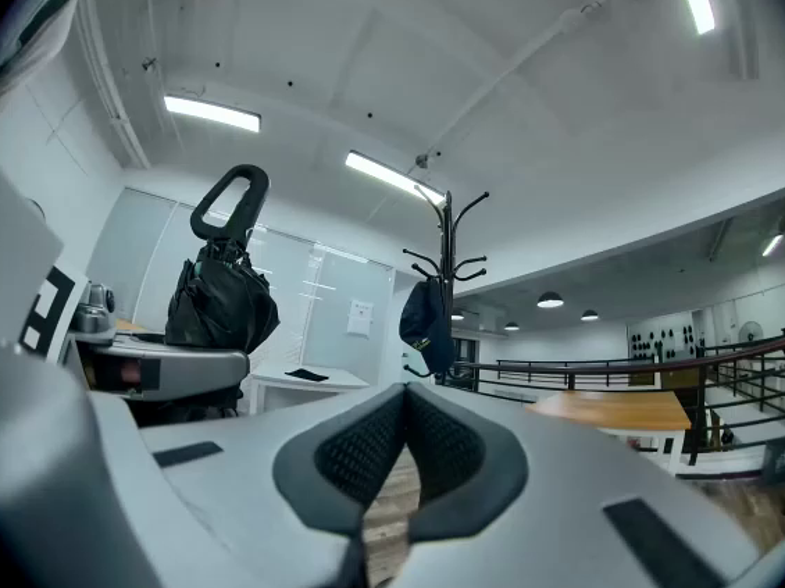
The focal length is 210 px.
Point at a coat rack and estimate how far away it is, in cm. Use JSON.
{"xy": [448, 273], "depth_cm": 74.9}
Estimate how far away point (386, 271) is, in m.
3.500
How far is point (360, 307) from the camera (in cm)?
312.9
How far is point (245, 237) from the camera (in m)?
0.171
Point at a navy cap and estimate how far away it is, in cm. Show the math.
Location: (423, 321)
Edge pixels: (414, 287), (434, 372)
Span in pixels = sqrt((434 - 414)^2 + (372 - 287)^2) = 87 px
Physical span ≈ 28.5 cm
Depth = focal length * physical span / span in pixels = 210 * 28.5 / 87 = 68.8 cm
